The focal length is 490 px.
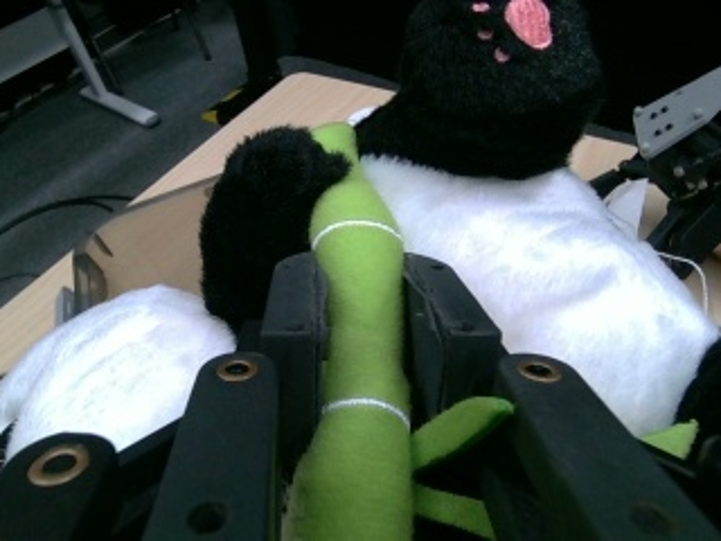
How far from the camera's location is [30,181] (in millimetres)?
1634

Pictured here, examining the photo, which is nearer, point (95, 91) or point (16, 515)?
point (16, 515)

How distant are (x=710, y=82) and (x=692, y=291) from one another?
0.16m

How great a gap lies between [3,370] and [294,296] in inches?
17.85

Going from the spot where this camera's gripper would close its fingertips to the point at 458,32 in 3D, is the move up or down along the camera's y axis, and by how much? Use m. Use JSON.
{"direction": "up", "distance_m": 0.072}

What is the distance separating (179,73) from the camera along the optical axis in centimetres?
203.8

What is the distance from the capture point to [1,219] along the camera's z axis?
1514 millimetres

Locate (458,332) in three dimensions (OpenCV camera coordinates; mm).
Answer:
(15, 10, 79)

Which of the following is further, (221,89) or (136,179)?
(221,89)

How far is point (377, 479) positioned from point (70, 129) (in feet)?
7.13

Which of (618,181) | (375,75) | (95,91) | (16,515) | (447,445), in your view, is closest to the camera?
(16,515)

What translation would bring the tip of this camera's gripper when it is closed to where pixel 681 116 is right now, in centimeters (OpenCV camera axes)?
(21.5, -11.1, 23.2)

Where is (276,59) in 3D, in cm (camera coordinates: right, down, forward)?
(-29.8, -73.7, 168.8)

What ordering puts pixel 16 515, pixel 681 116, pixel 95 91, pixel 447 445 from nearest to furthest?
pixel 16 515 → pixel 447 445 → pixel 681 116 → pixel 95 91

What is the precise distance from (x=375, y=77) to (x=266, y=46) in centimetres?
38.8

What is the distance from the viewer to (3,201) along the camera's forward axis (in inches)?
61.86

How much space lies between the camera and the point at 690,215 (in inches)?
14.52

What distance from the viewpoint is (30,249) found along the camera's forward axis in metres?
1.41

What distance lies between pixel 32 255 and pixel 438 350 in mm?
1650

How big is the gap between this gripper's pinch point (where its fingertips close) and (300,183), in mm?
44

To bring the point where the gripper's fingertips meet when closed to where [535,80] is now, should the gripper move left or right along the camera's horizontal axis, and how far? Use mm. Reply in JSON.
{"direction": "right", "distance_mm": 44}

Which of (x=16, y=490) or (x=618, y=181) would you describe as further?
(x=618, y=181)

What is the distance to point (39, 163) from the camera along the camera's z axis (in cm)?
170.4

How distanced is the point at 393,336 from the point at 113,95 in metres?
2.16

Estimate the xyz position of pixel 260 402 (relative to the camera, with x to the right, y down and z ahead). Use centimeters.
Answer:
(-1.3, 1.7, 6.3)

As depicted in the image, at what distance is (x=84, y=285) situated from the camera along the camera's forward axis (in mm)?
303

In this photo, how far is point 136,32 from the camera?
2269 millimetres
